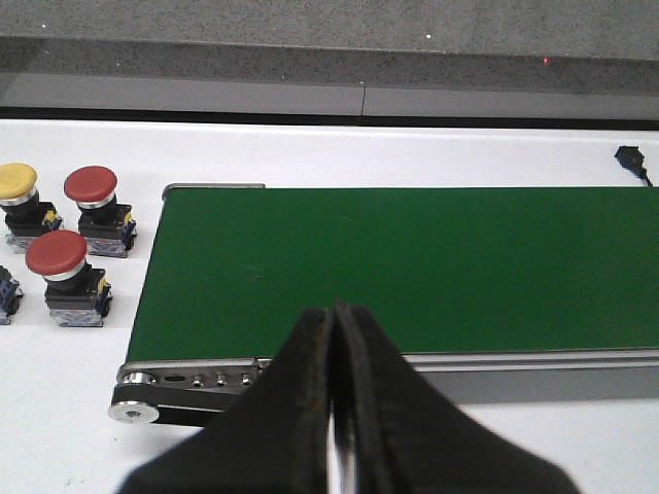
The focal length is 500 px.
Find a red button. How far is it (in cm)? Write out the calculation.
Location: (58, 251)
Edge pixels: (26, 252), (85, 252)
Span in pixels = 85 − 26 = 59 px
Physical span ≈ 3.8 cm
Distance from the camera = focal length × physical span ÷ span in pixels = 500 × 3.8 ÷ 59 = 32.2 cm
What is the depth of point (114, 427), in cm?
33.6
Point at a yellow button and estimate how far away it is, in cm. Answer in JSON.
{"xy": [16, 175], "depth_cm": 38.7}
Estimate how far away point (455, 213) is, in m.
0.394
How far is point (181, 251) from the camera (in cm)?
35.5
